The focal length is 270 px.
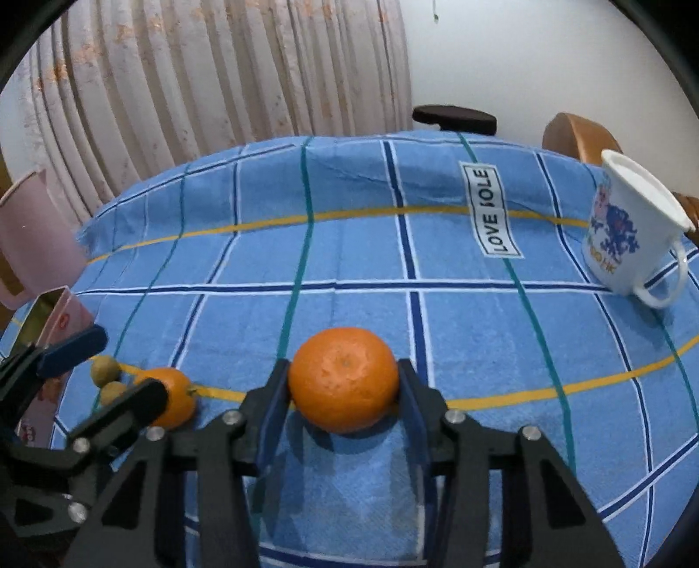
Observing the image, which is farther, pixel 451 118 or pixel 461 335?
pixel 451 118

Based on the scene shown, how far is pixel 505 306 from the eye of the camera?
144mm

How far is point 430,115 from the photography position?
1.407m

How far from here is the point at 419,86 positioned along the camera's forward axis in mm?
1660

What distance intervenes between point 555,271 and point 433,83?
7.739ft

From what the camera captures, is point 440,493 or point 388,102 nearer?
point 440,493

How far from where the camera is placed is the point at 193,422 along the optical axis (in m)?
0.121

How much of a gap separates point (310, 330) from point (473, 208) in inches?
6.42

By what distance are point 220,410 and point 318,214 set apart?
0.568ft

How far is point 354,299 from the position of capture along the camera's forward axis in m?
0.165

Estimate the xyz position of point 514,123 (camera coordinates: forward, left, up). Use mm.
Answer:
(1479, -1416, 1430)

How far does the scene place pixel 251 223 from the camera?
9.33 inches

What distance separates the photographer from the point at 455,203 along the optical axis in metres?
0.197

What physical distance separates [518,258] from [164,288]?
29.8cm

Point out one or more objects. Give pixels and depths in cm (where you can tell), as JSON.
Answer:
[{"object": "pink jug", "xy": [31, 236]}, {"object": "white printed mug", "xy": [629, 232]}, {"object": "large orange", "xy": [344, 379], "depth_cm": 9.6}, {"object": "blue checked cloth", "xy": [350, 245], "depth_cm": 19.9}]

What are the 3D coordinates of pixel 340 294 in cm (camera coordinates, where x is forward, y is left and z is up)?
(16.9, 0.0, 0.3)

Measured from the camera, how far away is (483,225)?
193 mm

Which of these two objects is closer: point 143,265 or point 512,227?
point 512,227
